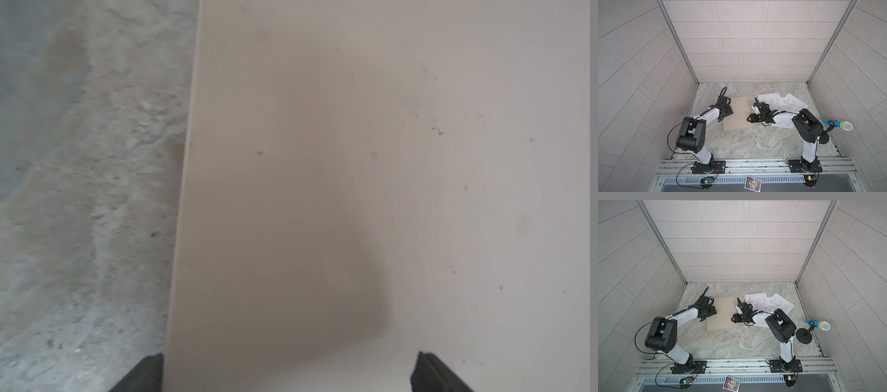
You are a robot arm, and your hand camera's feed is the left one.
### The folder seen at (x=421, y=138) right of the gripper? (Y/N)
Y

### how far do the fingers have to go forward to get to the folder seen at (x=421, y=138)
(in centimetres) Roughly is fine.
5

